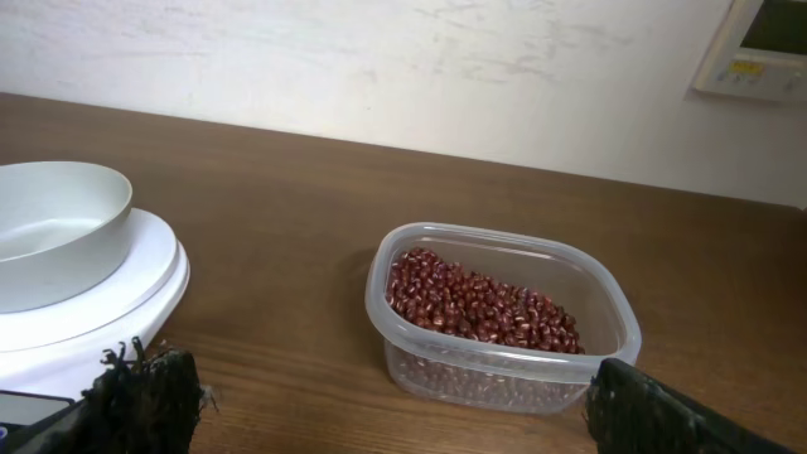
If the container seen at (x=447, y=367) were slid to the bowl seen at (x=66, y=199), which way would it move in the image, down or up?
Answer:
Up.
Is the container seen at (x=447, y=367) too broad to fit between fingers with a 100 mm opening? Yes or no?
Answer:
Yes.
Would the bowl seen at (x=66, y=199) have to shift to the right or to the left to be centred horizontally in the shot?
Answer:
Right.
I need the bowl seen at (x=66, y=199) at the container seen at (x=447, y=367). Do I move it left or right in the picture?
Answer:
Right.
